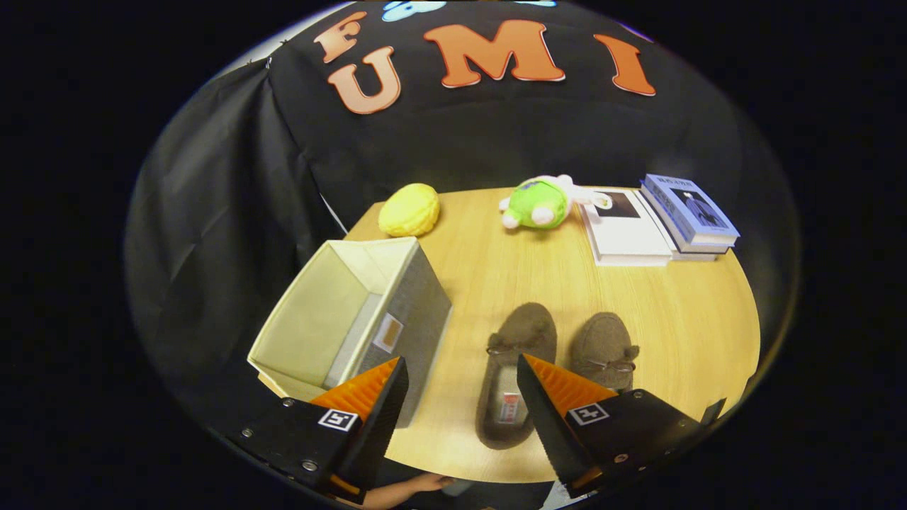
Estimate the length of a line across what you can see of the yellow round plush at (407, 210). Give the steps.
True span ≈ 15.4 cm
Edge pixels: (379, 211), (440, 209)
Span in the image = √((440 - 379)² + (211 - 209)²) = 61 px
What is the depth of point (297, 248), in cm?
84.2
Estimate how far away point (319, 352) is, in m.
0.32
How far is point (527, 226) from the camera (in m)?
0.48
